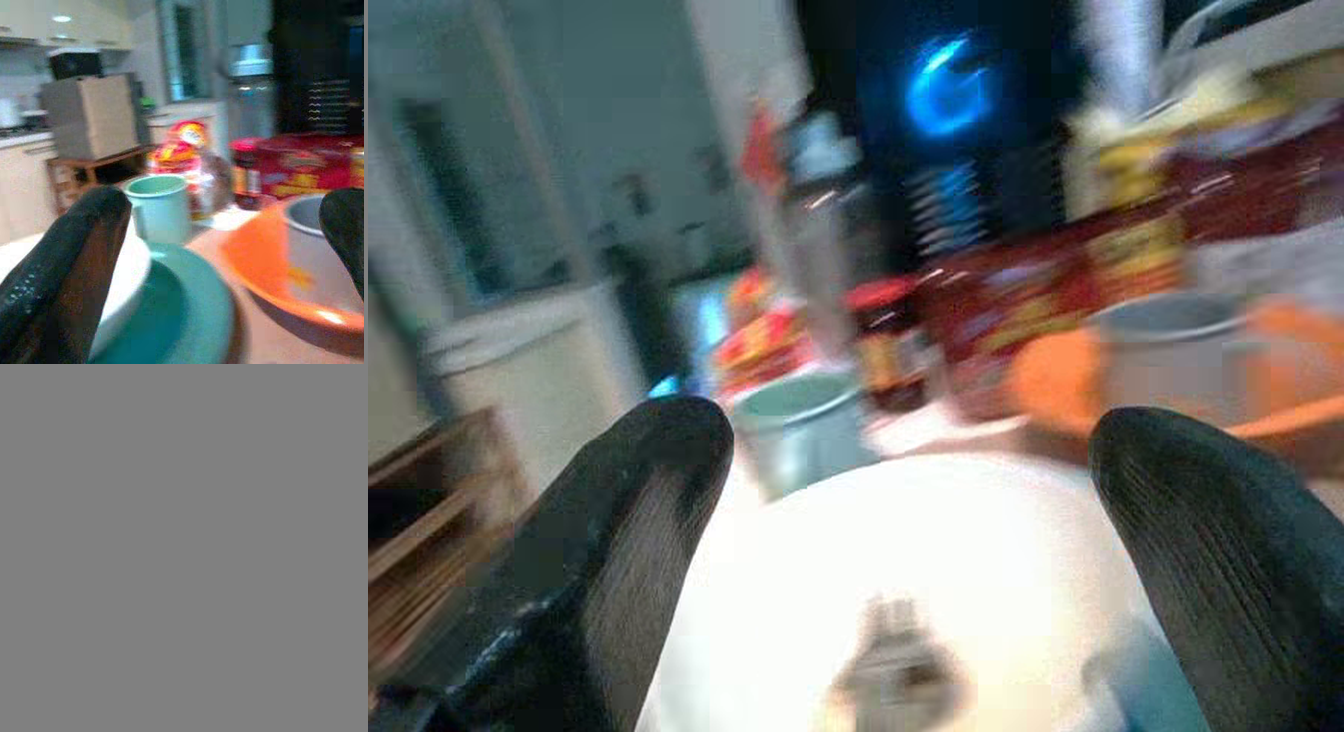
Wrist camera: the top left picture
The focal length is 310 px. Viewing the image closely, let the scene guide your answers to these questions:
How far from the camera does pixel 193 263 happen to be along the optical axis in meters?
0.283

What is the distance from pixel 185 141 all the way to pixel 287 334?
300mm

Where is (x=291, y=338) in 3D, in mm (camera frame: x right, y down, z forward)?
(78, 112, 216)

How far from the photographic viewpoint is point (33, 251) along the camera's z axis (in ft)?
0.215

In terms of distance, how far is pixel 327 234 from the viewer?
0.094 metres

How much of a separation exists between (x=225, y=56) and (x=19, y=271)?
489mm

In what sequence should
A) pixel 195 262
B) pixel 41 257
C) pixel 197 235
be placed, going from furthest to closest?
pixel 197 235 → pixel 195 262 → pixel 41 257

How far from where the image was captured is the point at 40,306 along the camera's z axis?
0.184 feet

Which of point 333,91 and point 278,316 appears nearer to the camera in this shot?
point 278,316

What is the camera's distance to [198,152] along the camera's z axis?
45.8 centimetres

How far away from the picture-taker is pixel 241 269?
0.249 m

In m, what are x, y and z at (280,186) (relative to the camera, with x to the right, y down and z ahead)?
(0.120, 0.006, 0.371)

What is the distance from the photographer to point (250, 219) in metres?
0.320

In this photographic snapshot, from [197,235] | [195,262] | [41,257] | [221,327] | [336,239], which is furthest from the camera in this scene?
[197,235]

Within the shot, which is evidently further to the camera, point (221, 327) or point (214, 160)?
point (214, 160)

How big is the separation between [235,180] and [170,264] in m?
0.213

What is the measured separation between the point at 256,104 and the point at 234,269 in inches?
12.98

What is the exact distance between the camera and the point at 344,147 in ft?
1.053

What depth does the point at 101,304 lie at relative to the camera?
7.9cm

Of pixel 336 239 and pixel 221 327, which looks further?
pixel 221 327

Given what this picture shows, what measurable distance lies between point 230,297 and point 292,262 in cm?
6.2

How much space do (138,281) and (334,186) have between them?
0.778 ft

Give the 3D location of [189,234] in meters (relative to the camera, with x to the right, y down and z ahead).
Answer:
(0.011, 0.069, 0.410)
